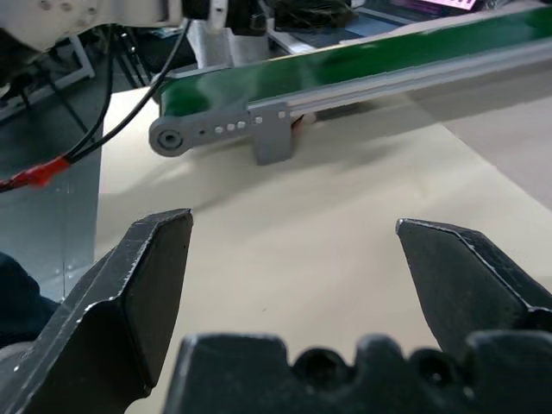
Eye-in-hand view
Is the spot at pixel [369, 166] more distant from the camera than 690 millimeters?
no
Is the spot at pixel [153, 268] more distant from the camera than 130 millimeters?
no
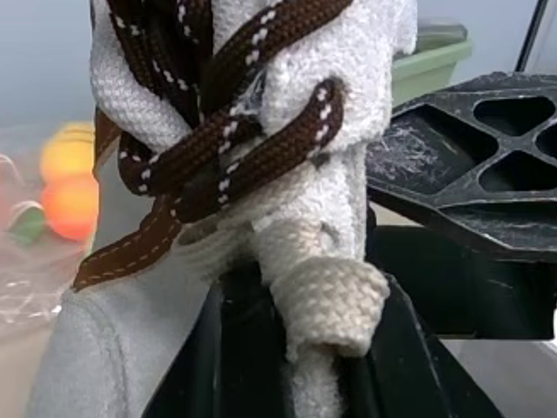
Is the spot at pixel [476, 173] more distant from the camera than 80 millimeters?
yes
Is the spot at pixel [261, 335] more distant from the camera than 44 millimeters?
yes
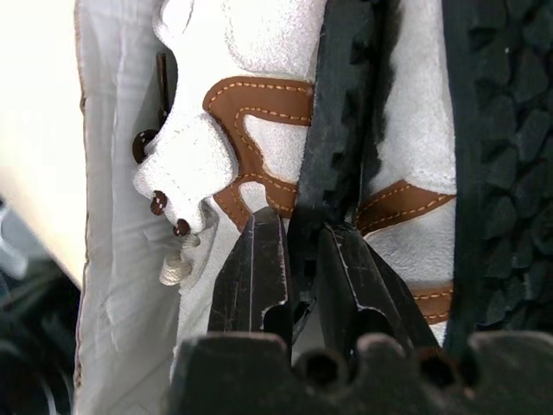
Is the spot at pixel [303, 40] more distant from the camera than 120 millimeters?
no
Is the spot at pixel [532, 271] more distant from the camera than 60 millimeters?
yes
